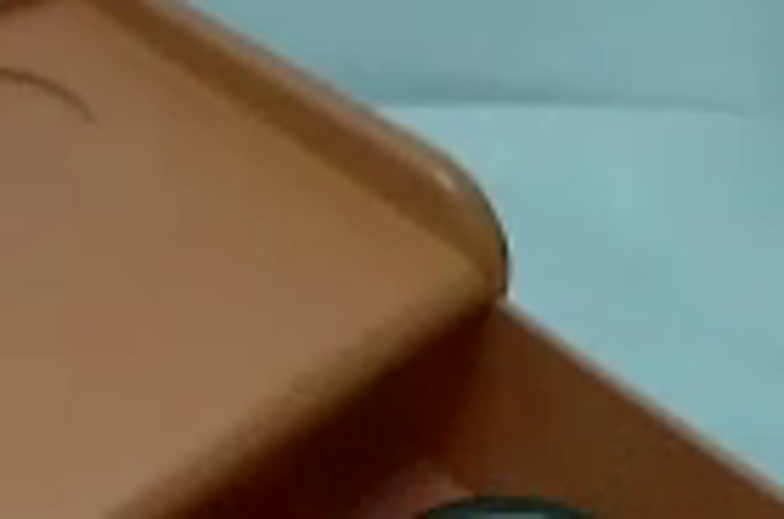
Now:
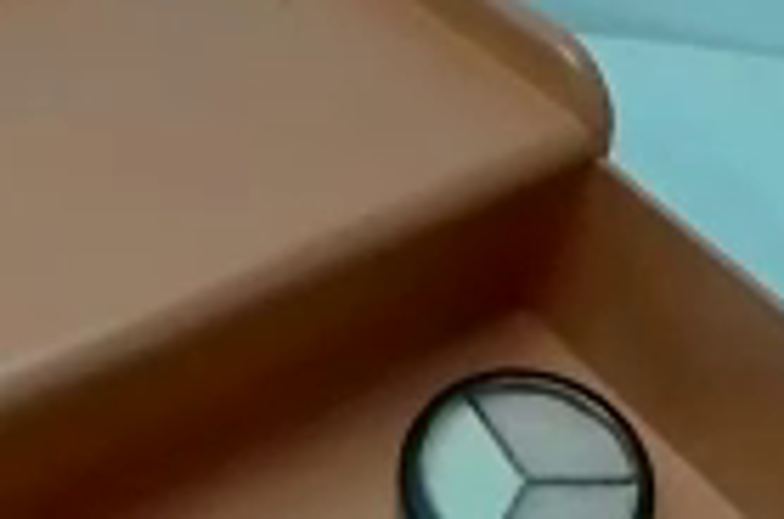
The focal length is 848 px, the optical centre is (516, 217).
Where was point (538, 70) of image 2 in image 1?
[416, 202]
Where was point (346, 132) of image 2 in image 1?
[186, 308]
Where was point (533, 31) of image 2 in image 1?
[405, 156]
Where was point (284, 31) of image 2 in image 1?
[103, 169]
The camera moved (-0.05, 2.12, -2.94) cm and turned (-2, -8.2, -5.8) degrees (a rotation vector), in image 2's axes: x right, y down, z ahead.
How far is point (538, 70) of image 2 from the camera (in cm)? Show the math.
Same point in image 1: (416, 202)
Lens distortion: small
With the camera's turn undone = (416, 202) rotated by (2, 8.2, 5.8) degrees = (541, 169)
Parallax in y = 169 − 70 = 99 px
Pixels from centre = 169 − 217 = -48 px
Depth = (focal length × move down − pixels from centre × move ahead) ÷ parallax = (848 × 2.12 − (-48) × (-2.94)) ÷ 99 = (1797.76 − 141.12) ÷ 99 = 1656.64 ÷ 99 = 16.7 cm
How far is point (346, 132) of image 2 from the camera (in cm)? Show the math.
Same point in image 1: (186, 308)
Lens distortion: too large to triangulate
Estimated depth ≈ 15.9 cm
